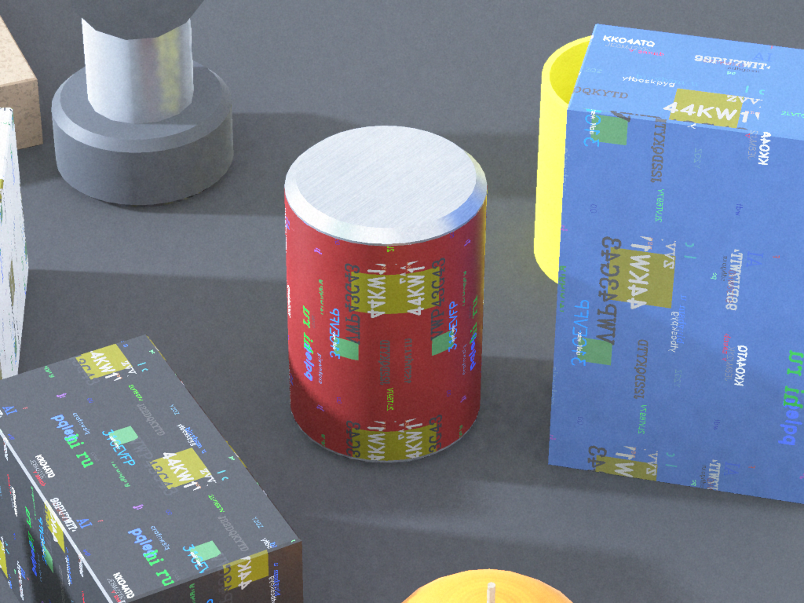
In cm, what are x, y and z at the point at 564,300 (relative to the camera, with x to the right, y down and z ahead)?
(5.9, 0.0, 94.3)

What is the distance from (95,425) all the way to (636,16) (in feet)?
1.526

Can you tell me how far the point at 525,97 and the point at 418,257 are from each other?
0.927 ft

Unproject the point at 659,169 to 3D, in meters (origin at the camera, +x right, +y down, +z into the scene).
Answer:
(0.089, -0.045, 0.900)

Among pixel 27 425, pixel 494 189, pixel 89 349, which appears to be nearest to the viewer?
pixel 27 425

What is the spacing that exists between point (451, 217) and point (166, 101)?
222mm

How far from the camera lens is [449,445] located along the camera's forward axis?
0.993 metres

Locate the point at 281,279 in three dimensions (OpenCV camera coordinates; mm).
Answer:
(-50, -9, 1084)

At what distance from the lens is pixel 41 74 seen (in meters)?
1.210

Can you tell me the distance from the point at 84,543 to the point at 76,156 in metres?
0.314

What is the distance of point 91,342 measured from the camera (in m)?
1.050

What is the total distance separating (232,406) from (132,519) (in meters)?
0.175

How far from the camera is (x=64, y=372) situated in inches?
35.73

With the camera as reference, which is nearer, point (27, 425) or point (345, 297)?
point (27, 425)

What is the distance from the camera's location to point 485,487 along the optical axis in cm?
98.1

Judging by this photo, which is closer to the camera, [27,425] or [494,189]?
[27,425]

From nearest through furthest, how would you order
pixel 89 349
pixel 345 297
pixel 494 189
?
pixel 345 297
pixel 89 349
pixel 494 189

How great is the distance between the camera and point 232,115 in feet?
3.881

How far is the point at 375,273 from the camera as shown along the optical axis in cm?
93.2

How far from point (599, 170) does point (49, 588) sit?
237mm

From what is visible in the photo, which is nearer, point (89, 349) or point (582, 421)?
point (582, 421)

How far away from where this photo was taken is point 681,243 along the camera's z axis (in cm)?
91.6

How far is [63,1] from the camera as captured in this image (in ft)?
4.143
